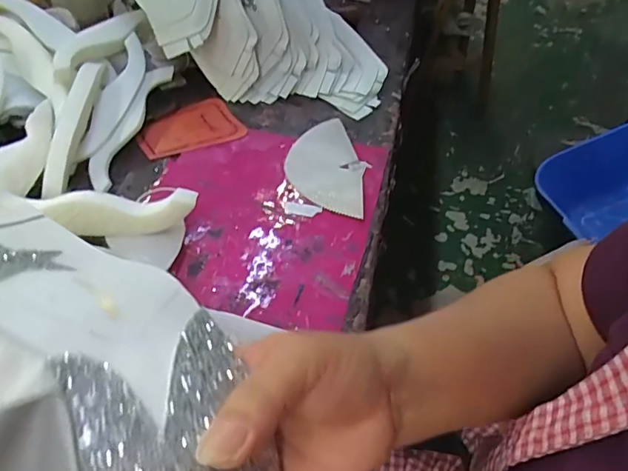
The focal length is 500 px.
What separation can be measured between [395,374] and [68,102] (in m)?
0.442

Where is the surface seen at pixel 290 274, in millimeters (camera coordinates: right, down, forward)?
(-20, 33, 428)

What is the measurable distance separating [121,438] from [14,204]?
1.051 ft

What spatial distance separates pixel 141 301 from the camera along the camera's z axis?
0.225 m

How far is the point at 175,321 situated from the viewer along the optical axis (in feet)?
0.729

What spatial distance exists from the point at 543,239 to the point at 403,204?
0.400 m

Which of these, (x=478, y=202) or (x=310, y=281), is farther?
(x=478, y=202)

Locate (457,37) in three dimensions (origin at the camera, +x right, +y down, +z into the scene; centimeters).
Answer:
(46.6, -64.4, 163.1)

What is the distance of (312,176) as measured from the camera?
0.510 metres

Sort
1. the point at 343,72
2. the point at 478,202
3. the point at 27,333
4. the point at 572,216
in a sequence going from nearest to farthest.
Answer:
the point at 27,333
the point at 343,72
the point at 572,216
the point at 478,202

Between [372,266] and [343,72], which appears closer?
[372,266]

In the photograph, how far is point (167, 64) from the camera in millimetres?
573

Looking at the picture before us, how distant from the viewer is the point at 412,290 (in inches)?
49.77

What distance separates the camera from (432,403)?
263 mm

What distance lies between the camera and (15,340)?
0.602 feet

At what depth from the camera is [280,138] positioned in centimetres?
55.8

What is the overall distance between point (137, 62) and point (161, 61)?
0.027 meters

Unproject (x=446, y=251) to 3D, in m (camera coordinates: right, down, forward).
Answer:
(0.361, 0.044, 1.372)

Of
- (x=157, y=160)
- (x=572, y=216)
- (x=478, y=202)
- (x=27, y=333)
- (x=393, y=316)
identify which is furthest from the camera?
(x=478, y=202)

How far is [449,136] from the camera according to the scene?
1.723 metres

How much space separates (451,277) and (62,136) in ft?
3.432

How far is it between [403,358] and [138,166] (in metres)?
0.368
